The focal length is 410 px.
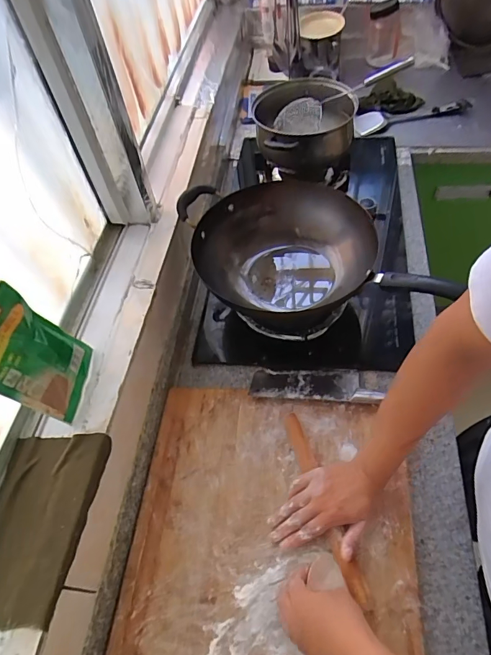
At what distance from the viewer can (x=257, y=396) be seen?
664 millimetres

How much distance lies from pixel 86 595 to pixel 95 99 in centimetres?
67.9

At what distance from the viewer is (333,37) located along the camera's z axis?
121.6cm

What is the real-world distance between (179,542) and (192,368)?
0.975 feet

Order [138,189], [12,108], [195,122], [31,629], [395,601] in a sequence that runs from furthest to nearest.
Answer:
[195,122]
[138,189]
[12,108]
[395,601]
[31,629]

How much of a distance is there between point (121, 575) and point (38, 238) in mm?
474

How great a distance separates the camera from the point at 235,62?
4.507 ft

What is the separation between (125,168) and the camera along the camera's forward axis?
0.720 m

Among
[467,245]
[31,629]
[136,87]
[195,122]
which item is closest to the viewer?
[31,629]

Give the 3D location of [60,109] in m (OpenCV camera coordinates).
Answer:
(-0.255, -0.303, 0.642)

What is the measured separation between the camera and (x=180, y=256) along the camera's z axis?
2.825ft

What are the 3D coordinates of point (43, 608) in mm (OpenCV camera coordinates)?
(-206, 294, 424)

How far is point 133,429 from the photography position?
2.142ft

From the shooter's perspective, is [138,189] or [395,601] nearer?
[395,601]

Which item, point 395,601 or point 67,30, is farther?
point 67,30

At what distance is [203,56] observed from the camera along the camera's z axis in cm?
121.4

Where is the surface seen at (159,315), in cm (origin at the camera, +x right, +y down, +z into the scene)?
(-15.1, -1.6, 77.7)

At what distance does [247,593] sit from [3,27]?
751 millimetres

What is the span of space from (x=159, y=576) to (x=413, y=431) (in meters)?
0.387

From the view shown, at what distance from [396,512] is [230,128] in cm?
105.7

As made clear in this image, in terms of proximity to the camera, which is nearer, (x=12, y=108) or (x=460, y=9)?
(x=12, y=108)

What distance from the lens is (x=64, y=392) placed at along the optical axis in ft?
1.815

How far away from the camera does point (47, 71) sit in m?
0.617
